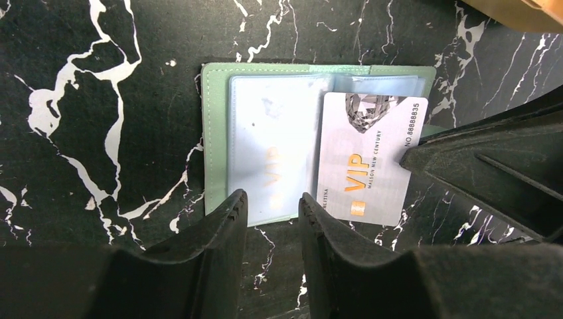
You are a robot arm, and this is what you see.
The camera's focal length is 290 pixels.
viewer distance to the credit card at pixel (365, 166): 17.0 centimetres
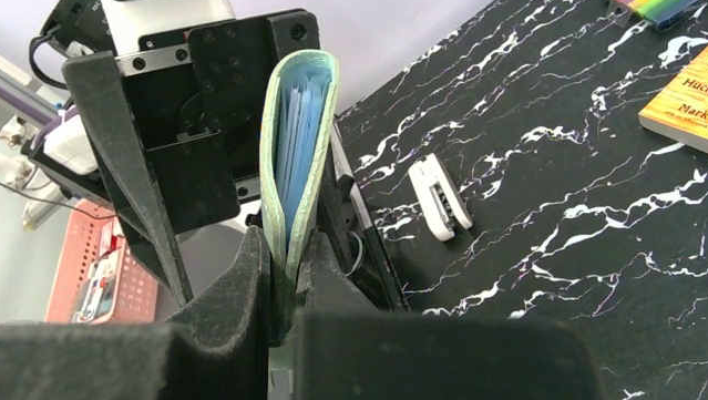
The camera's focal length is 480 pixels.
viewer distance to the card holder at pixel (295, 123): 13.7 centimetres
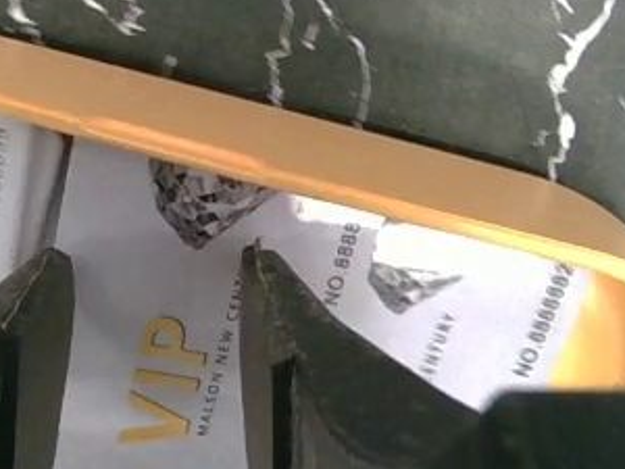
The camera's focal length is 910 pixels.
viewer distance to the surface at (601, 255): 12.9 centimetres
